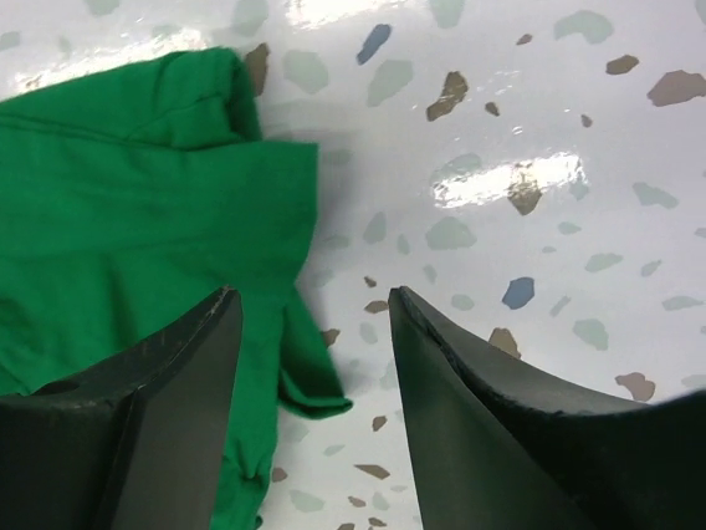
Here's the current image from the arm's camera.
### What distance along the pointing axis separates the jaws from the green cloth @ (82, 207)? Tell me briefly.
That'd be 49 millimeters.

### how far sideways is the green cloth @ (82, 207) from the tool tip
Tell me briefly.
90 millimeters to the left, roughly.

